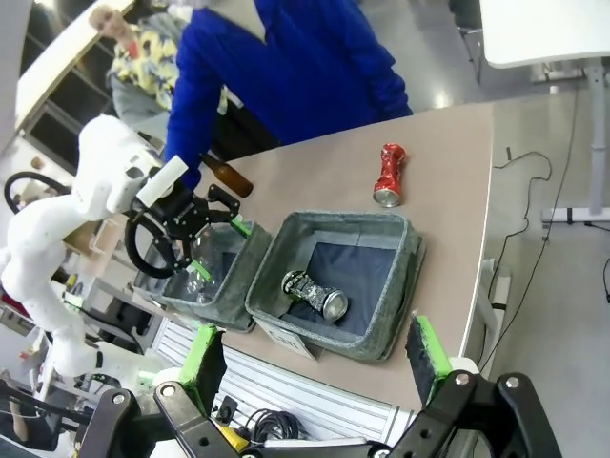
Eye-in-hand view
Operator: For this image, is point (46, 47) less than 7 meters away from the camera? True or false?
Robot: True
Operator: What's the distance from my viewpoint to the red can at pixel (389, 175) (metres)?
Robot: 0.64
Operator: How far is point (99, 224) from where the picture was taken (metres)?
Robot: 2.34
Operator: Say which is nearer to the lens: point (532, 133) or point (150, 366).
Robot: point (150, 366)
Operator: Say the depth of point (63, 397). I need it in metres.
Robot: 1.90
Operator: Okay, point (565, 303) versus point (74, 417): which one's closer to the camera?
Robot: point (74, 417)
